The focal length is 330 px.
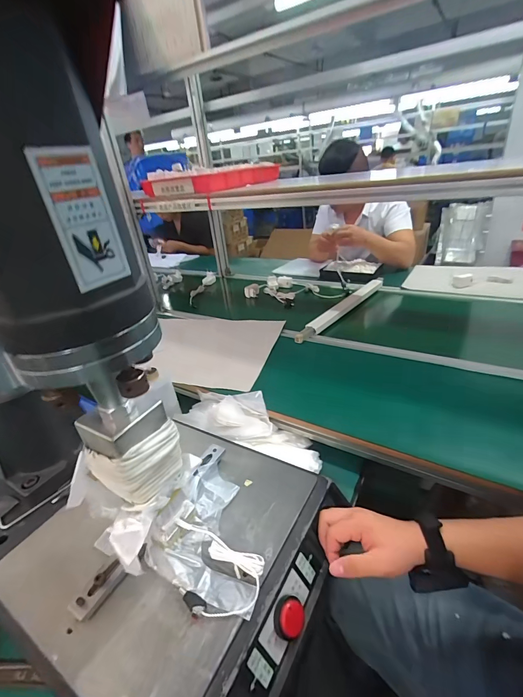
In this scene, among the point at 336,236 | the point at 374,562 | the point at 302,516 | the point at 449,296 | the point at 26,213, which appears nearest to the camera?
the point at 26,213

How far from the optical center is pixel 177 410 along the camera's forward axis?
78.1 cm

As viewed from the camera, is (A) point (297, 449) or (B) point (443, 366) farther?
(B) point (443, 366)

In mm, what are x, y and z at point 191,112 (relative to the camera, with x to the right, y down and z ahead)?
(-286, -963, 1347)

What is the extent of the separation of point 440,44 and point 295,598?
1240 millimetres

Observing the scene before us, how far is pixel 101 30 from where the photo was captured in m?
0.253

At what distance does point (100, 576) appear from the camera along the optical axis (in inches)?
16.33

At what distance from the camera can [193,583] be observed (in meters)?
0.415

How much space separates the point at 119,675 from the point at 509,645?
50.6 cm

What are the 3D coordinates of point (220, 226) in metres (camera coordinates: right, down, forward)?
(-0.187, -0.565, 1.526)

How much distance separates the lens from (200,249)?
2184mm

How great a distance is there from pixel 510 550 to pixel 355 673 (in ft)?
1.674

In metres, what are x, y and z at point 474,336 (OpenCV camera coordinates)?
(0.672, -0.038, 1.042)

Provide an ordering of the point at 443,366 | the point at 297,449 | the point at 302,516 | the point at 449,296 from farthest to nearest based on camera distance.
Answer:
the point at 449,296, the point at 443,366, the point at 297,449, the point at 302,516

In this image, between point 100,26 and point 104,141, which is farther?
point 104,141

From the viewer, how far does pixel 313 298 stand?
1255mm

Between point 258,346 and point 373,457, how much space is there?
1.430 feet

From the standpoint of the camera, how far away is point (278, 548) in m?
0.448

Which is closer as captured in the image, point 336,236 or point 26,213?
point 26,213

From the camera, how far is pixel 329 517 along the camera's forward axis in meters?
0.483

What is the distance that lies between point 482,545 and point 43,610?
0.556 m

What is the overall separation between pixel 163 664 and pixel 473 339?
110.0 cm

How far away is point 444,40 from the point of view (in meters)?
0.820
